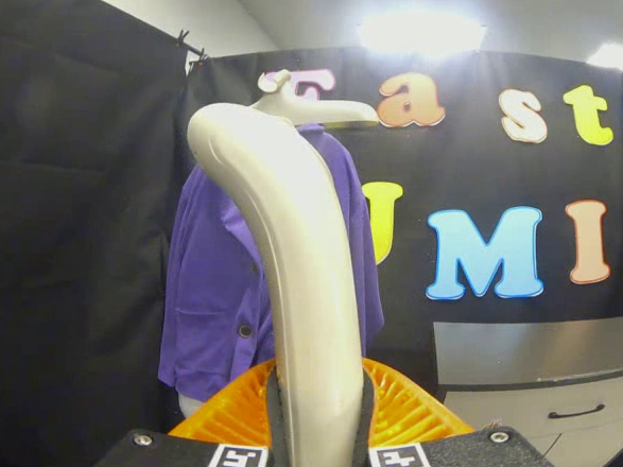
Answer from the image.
[request] Find the purple buttoned shirt and give the pixel. If it isn't there, say "missing".
[reply] (220,290)
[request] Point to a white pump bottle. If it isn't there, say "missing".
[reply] missing
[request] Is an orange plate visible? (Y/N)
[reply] N
